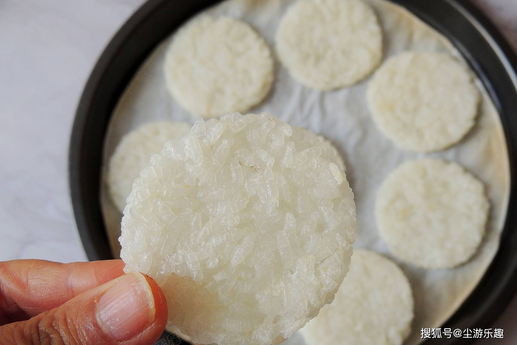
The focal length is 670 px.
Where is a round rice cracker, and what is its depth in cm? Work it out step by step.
Position in the image: (432, 213)
Edges: (382, 183), (480, 243)
Size in the image = √((480 − 382)² + (243 − 183)²) = 115 px
True size ≈ 5.2 cm
Distance = focal length × true size ÷ size in the image = 670 × 5.2 ÷ 115 = 30.3 cm
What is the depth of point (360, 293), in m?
0.299
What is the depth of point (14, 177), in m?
0.331
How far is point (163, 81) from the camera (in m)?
0.324
